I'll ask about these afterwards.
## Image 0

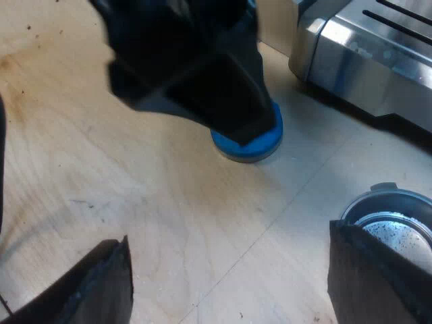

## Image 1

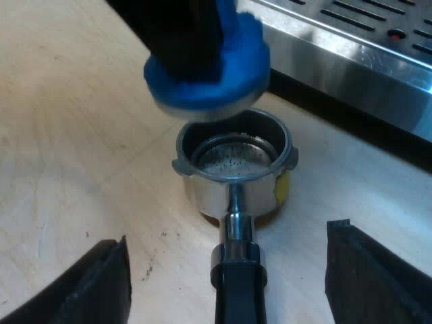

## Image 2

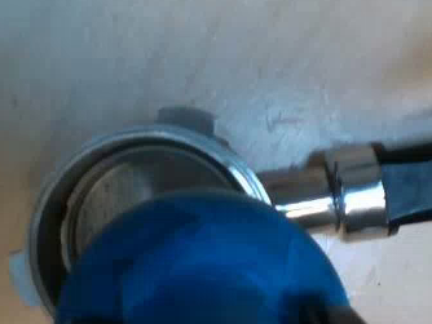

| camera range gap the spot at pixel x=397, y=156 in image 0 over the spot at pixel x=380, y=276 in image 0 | 7.5 inches. |
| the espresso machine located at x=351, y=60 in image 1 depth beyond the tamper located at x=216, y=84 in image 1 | 3.6 inches. |
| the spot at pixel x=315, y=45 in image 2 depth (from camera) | 9.0 inches. |
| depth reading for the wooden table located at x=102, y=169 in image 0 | 11.6 inches. |
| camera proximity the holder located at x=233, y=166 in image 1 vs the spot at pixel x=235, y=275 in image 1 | The spot at pixel x=235, y=275 in image 1. |
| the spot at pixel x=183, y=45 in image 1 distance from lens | 5.5 inches. |
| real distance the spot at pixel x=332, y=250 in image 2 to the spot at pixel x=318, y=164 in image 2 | 1.0 inches. |
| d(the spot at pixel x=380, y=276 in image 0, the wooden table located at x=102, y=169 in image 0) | 9.5 inches. |
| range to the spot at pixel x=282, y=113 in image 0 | 12.0 inches. |
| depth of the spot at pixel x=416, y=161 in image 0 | 10.7 inches. |
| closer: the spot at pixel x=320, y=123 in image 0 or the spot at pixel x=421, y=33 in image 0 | The spot at pixel x=421, y=33 in image 0. |
